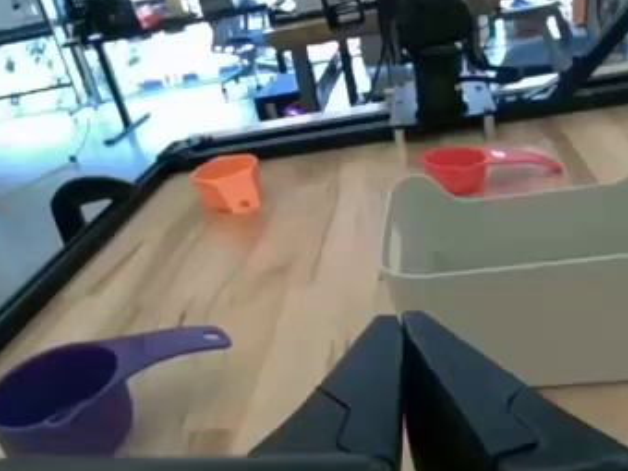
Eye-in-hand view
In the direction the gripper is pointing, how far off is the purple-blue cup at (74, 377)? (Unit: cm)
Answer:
The forward distance from the fingertips along the tool axis to the purple-blue cup at (74, 377) is 21.8 cm.
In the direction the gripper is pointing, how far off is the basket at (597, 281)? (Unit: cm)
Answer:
The forward distance from the fingertips along the tool axis to the basket at (597, 281) is 16.2 cm.
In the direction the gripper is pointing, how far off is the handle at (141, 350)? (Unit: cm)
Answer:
The forward distance from the fingertips along the tool axis to the handle at (141, 350) is 21.3 cm.
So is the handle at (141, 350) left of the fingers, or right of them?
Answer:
Compared with the jaws, the handle at (141, 350) is off to the left.
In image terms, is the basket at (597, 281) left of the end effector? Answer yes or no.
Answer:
no
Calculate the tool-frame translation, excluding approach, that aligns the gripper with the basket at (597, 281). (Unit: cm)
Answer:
To line the gripper up with the basket at (597, 281) in its own frame, it should move 11.0 cm right and 6.2 cm down.
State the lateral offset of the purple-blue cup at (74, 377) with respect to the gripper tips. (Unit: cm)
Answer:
In the left-right direction, the purple-blue cup at (74, 377) is displaced from the claw by 17.5 cm left.
